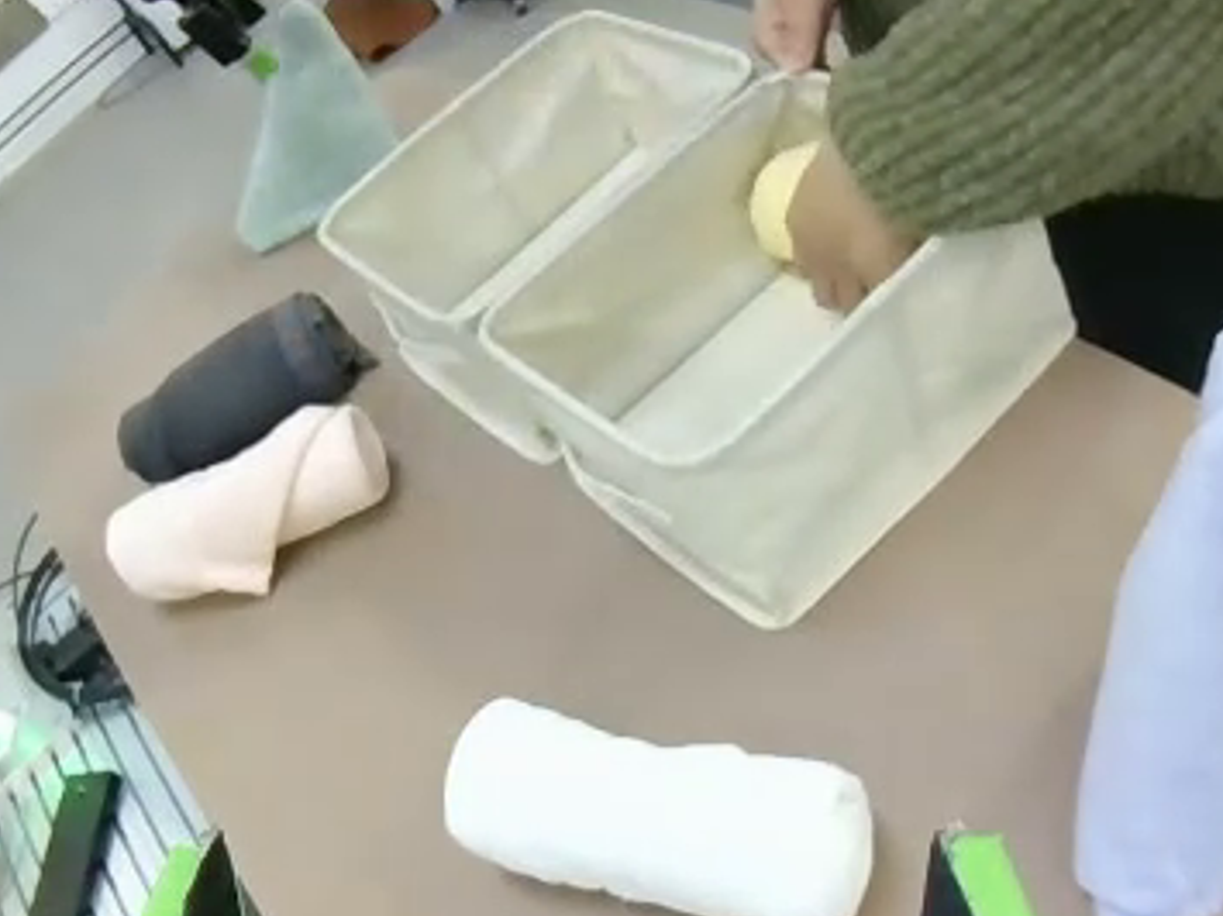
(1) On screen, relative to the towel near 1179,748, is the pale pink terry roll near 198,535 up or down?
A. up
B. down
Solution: A
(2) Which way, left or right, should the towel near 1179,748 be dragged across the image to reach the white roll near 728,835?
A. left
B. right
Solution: A
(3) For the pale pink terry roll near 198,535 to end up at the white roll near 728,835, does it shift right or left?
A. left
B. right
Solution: B
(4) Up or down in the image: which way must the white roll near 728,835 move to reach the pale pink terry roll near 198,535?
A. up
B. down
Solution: A
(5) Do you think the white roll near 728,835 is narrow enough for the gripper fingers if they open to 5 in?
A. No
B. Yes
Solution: B
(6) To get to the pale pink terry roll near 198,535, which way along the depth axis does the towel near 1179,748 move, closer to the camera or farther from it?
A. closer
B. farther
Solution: B
